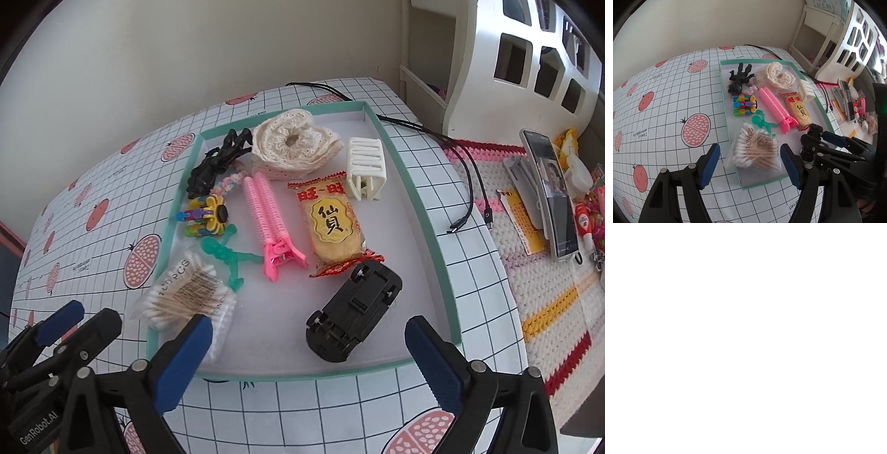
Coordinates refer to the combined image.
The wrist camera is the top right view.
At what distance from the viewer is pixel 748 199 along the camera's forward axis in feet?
0.455

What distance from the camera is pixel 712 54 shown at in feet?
1.021

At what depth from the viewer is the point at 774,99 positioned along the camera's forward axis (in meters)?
0.208

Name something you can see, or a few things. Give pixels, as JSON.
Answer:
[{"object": "teal-rimmed tray", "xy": [725, 96]}]

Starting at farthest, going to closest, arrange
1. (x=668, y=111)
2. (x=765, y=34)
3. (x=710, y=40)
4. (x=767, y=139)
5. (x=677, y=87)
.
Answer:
(x=765, y=34)
(x=710, y=40)
(x=677, y=87)
(x=668, y=111)
(x=767, y=139)

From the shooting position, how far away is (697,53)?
31.1 centimetres

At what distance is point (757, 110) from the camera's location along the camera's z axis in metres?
0.208

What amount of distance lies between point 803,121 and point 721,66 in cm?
24.4

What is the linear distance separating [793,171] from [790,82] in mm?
203

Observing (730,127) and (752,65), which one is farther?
(752,65)

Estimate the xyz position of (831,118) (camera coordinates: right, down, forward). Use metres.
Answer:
(0.250, 0.000, 0.248)

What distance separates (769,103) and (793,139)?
8.9 centimetres

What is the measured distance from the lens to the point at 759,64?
0.283 metres

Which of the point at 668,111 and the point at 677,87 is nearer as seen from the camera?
the point at 668,111

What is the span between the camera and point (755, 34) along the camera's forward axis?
383mm

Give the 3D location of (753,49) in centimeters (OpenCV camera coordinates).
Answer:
(1.5, -28.0, 36.1)

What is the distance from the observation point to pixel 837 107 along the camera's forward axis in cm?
29.2

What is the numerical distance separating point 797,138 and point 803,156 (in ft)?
0.136
